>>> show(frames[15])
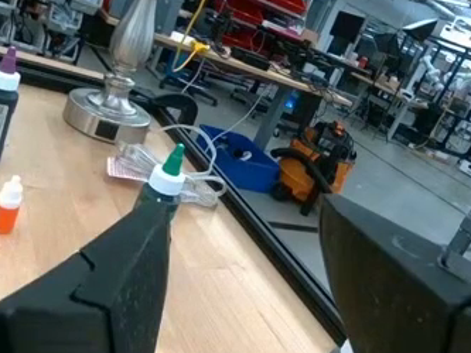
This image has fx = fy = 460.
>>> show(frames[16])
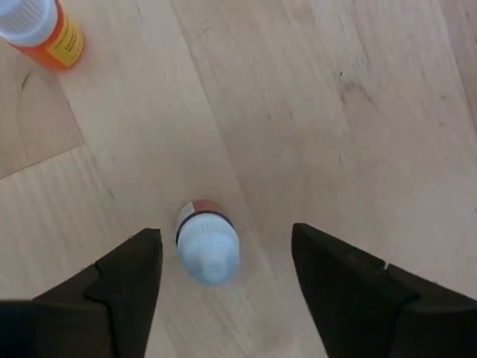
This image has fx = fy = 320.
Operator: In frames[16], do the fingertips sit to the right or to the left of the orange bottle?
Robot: right
